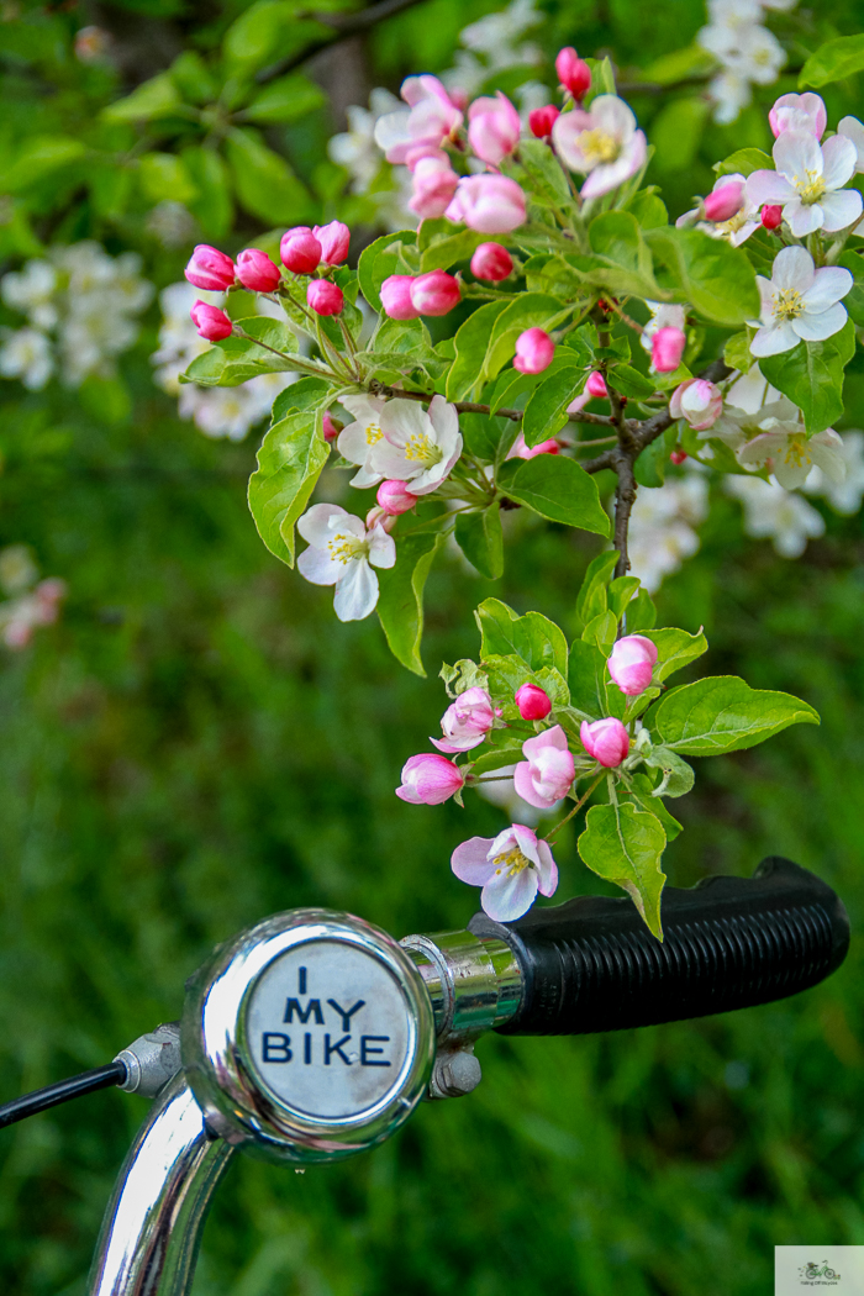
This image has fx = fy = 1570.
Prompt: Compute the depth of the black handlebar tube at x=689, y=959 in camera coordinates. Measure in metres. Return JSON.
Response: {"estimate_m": 0.451}

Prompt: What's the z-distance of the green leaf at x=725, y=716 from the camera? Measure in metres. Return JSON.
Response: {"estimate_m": 0.408}

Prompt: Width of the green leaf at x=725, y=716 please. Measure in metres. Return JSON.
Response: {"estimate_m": 0.020}

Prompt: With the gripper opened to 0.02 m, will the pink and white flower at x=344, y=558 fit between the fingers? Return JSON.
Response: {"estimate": false}

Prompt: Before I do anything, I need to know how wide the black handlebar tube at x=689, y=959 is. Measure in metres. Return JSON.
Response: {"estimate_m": 0.037}

